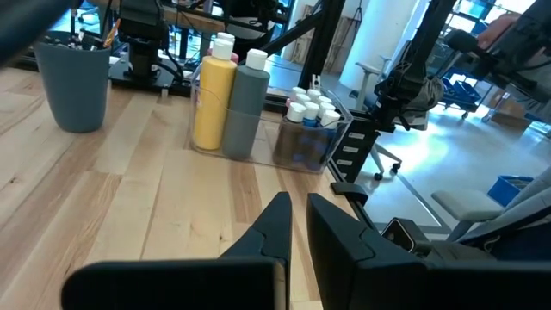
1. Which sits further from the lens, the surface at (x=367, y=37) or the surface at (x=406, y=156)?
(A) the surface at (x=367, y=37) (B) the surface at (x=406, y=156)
A
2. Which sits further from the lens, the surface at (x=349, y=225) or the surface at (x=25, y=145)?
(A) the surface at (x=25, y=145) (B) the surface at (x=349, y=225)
A
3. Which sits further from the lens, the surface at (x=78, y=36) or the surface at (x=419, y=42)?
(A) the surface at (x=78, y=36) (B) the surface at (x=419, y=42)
B
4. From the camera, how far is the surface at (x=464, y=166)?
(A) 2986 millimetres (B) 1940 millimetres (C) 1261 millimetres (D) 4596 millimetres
A
